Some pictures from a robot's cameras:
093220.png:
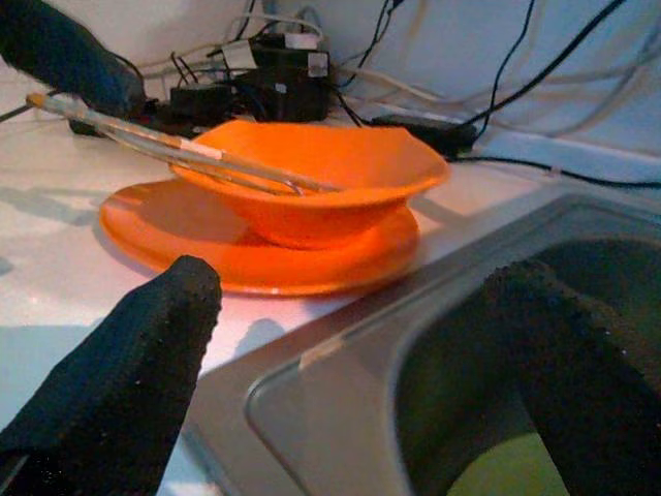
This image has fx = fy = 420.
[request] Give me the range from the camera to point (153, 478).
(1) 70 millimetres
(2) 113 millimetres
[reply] 1
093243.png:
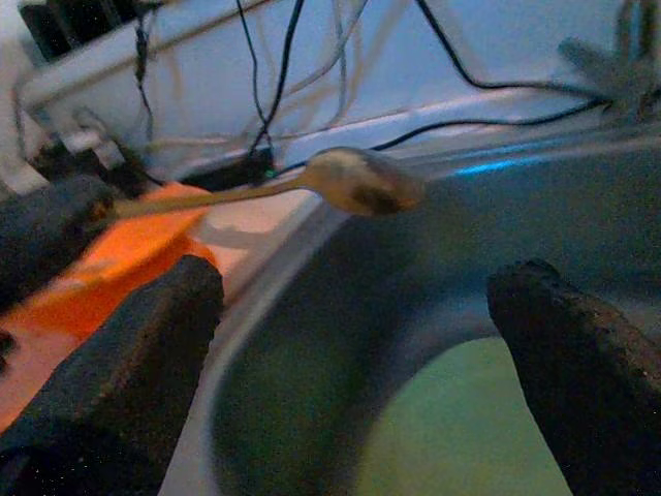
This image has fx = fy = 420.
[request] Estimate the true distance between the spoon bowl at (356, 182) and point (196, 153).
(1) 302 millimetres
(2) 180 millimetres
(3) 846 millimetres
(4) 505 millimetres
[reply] 4
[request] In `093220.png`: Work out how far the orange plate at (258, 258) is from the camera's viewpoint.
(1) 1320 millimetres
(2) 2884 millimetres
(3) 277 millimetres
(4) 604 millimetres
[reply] 3
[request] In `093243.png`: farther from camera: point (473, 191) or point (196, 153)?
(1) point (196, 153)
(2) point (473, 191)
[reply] 1
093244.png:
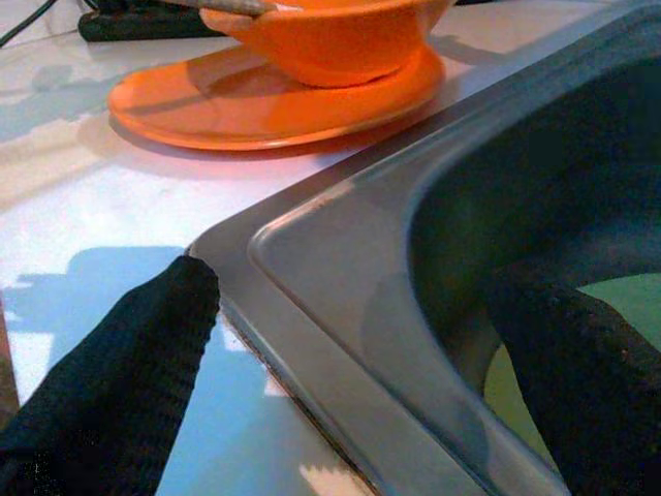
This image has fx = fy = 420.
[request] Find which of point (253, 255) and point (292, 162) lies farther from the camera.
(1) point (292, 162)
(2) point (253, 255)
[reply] 1
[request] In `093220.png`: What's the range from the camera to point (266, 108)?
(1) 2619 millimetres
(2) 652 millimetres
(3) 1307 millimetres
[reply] 2
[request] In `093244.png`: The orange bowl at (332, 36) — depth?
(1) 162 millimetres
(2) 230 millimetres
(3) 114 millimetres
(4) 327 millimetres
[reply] 2
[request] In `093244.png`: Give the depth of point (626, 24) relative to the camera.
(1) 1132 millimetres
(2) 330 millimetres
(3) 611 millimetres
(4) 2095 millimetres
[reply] 2
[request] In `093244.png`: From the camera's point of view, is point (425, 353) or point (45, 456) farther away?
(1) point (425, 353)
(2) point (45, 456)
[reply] 1
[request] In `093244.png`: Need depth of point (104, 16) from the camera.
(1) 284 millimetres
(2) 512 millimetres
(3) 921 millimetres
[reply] 2
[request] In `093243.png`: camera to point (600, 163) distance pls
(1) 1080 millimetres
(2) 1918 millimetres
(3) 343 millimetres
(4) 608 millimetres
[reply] 3
